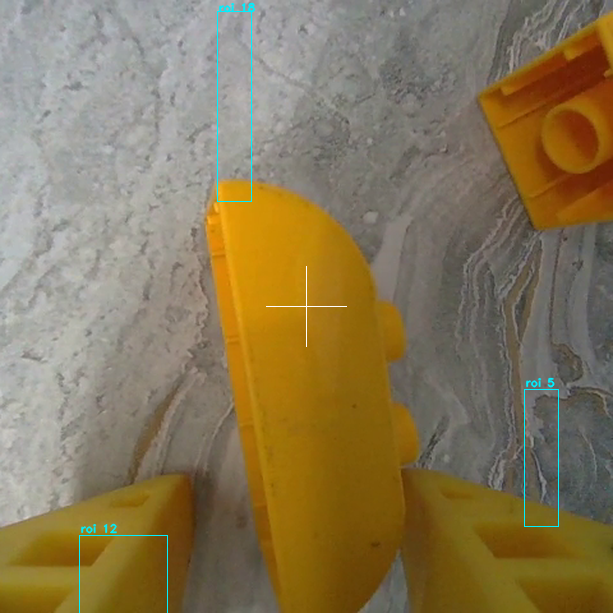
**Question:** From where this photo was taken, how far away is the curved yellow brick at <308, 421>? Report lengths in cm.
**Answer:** 6.2 centimetres

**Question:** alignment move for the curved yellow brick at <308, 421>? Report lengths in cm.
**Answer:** 0.1 centimetres to the right and 3.3 centimetres up

